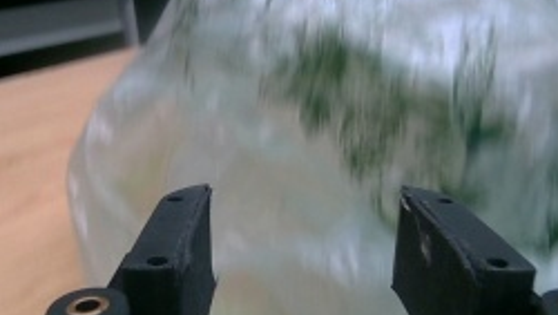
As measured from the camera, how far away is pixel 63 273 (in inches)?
11.01

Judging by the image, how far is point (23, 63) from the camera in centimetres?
194.7

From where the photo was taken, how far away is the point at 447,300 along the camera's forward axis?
0.08 m

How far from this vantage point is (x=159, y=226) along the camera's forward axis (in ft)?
0.28

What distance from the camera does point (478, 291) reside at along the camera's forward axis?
0.231 ft

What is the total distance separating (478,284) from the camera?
70 mm

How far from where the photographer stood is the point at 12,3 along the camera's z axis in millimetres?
1727

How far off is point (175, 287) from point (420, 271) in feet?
0.16

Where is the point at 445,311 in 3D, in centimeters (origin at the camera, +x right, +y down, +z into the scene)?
(2.8, 2.6, 8.0)

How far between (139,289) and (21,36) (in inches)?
76.90

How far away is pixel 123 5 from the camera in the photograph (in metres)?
1.92

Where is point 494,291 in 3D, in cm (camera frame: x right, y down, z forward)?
(3.1, 2.0, 7.0)

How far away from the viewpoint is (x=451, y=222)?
88mm

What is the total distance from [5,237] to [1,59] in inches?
74.19

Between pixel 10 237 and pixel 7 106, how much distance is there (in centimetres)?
21.2

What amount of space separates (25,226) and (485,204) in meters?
0.28

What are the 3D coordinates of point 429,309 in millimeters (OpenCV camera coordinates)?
(27, 28, 87)
